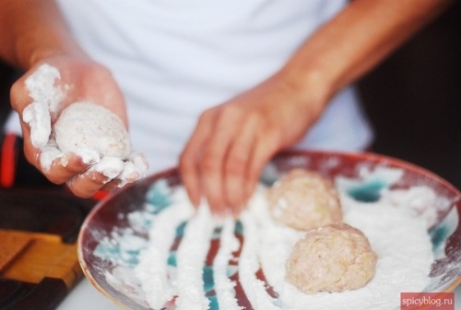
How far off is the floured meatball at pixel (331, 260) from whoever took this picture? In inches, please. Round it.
26 inches

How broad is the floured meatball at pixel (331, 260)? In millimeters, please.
63 millimeters

